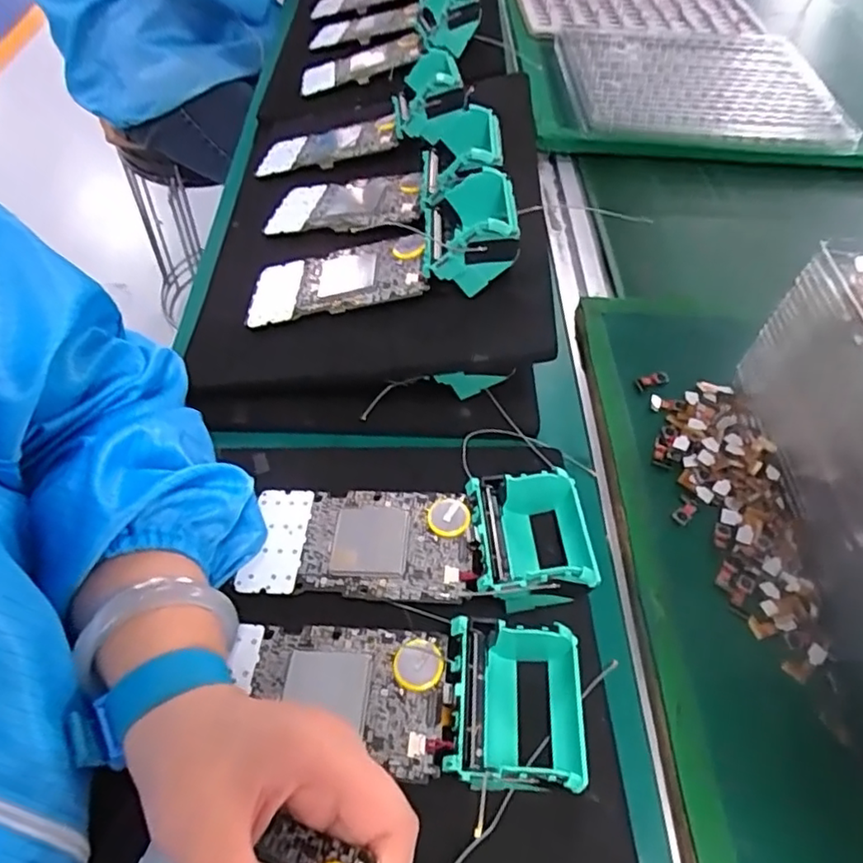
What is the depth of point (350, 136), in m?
0.497
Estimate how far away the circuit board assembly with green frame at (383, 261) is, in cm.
41.2
